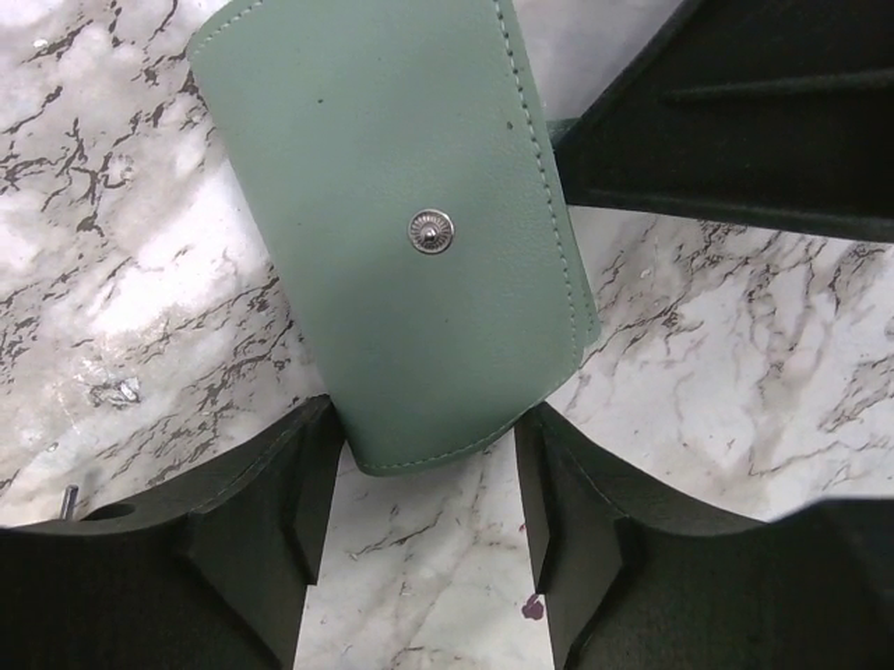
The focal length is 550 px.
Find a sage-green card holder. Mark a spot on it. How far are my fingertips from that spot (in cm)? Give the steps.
Where the fingertips would meet: at (426, 411), depth ≈ 14.9 cm
Sage-green card holder: at (380, 124), depth ≈ 11.5 cm
Ahead = object depth - fingertip depth = 11.5 - 14.9 = -3.4 cm
Right of the fingertips ≈ -0.8 cm
Down from the fingertips ≈ -6.4 cm
Distance = √(ahead² + right² + down²) = √((-3.4)² + (-0.8)² + (-6.4)²) = 7.3 cm
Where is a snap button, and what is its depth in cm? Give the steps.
Pixel: (433, 229)
Opposite edges: (408, 231), (454, 231)
Size in the image = 454 - 408 = 46 px
True size ≈ 1.0 cm
Distance = focal length · true size / size in the image = 550 · 1.0 / 46 = 12.0 cm
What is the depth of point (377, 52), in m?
0.110
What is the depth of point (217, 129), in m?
0.126
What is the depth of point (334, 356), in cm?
13.6
